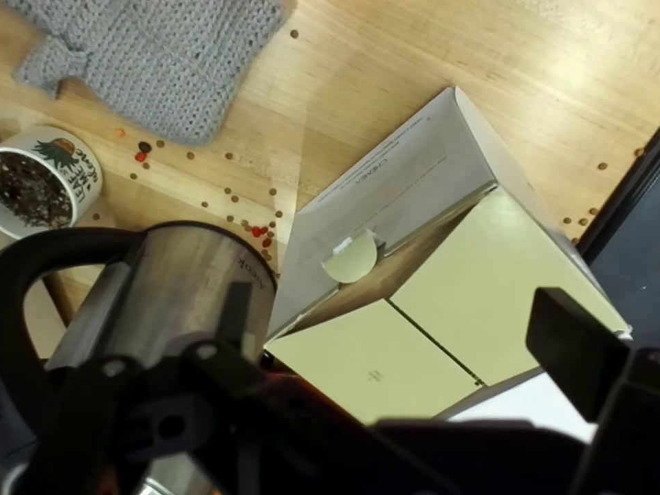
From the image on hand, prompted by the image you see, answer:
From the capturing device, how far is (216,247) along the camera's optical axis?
0.411 metres

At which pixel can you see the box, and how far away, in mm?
(465, 295), 251 mm

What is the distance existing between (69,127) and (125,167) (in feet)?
0.167

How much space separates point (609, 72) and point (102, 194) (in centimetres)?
38.9

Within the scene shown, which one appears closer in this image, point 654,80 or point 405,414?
point 405,414

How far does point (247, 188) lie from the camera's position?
0.405 metres

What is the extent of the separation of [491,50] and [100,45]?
26.0cm

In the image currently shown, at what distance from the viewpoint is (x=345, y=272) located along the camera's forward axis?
0.259 meters

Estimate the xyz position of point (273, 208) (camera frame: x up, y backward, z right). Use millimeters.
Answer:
(32, -414, -47)

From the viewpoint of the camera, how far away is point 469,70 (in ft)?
1.129

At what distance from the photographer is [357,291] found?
26.6 centimetres

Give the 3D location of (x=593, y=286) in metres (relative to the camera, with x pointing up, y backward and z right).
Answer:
(-0.018, -0.246, 0.124)

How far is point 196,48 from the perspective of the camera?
1.063 feet

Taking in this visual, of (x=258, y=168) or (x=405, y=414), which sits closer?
(x=405, y=414)

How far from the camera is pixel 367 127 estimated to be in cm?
37.0

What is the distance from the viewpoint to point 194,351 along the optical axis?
110 mm

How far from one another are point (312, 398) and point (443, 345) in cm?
19.4

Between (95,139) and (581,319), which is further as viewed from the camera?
(95,139)
